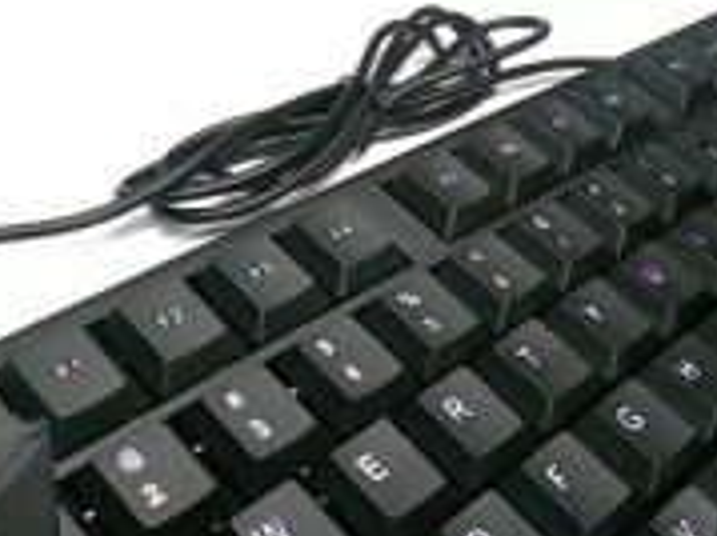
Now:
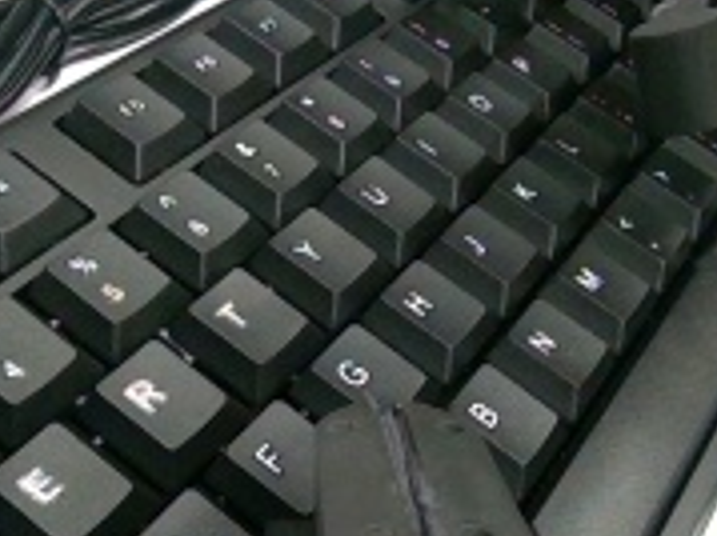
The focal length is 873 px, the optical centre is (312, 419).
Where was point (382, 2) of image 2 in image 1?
[658, 113]
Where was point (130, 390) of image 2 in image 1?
[445, 403]
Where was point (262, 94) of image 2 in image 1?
[554, 179]
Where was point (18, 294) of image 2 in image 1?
[355, 314]
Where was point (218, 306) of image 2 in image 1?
[517, 347]
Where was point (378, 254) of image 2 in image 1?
[653, 322]
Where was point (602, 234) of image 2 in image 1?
out of view
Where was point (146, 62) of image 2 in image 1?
[459, 143]
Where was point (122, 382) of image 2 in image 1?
[438, 396]
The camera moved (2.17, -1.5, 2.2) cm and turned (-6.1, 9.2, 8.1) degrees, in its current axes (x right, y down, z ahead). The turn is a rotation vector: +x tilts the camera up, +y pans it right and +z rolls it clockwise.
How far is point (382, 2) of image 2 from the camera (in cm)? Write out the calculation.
In image 1: (658, 113)
Lens distortion: small
Without the rotation = (658, 113) rotated by (6.1, -9.2, -8.1) degrees = (464, -16)
Disparity in x = 464 - 382 = 82 px
Pixels from centre = 464 - 312 = 152 px
Depth = (focal length × move right - pixels from centre × move ahead) / disparity = (873 × 2.17 - 152 × 2.2) / 82 = (1894.41 - 334.4) / 82 = 1560.01 / 82 = 19.0 cm
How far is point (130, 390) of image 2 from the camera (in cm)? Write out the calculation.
In image 1: (445, 403)
Lens distortion: small
Without the rotation = (445, 403) rotated by (6.1, -9.2, -8.1) degrees = (295, 302)
Disparity in x = 295 - 130 = 165 px
Pixels from centre = 295 - 312 = -17 px
Depth = (focal length × move right - pixels from centre × move ahead) / disparity = (873 × 2.17 - (-17) × 2.2) / 165 = (1894.41 - (-37.4)) / 165 = 1931.81 / 165 = 11.7 cm
